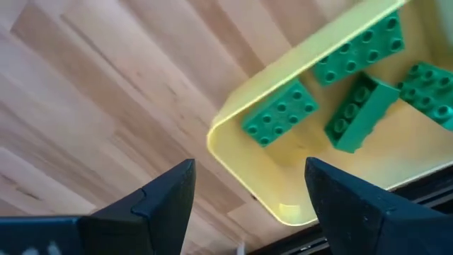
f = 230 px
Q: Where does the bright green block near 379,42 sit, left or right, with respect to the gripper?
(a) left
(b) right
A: b
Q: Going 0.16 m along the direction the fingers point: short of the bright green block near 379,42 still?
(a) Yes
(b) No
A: b
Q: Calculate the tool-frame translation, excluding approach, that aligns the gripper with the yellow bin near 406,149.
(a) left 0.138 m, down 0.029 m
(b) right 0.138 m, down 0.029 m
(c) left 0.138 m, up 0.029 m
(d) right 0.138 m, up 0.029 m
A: b
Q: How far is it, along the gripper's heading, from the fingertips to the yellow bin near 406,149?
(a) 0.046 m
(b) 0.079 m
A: b
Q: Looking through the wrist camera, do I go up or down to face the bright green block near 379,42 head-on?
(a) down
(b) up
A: b
